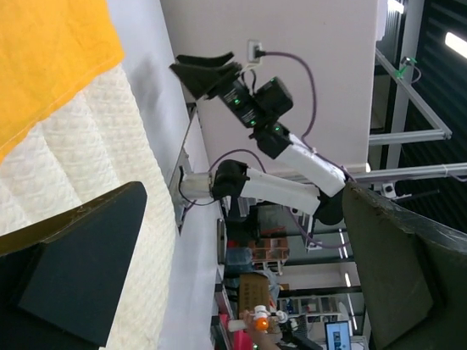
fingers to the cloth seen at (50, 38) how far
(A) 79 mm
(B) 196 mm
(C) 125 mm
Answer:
B
